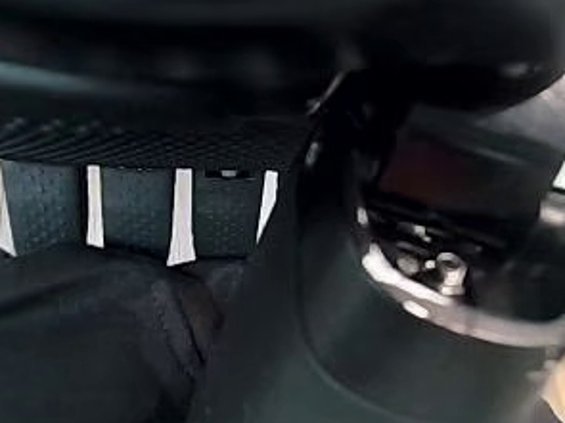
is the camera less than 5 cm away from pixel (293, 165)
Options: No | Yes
No
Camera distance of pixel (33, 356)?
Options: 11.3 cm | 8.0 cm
11.3 cm
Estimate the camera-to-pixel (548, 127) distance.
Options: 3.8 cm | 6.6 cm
6.6 cm
